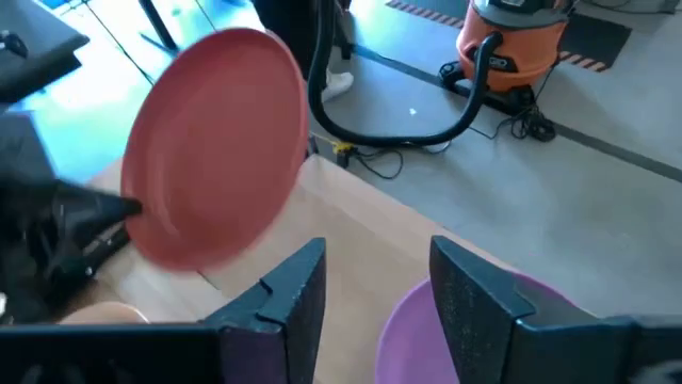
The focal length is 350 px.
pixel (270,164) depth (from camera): 253 mm
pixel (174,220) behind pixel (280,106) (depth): 40 mm
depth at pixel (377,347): 317 mm
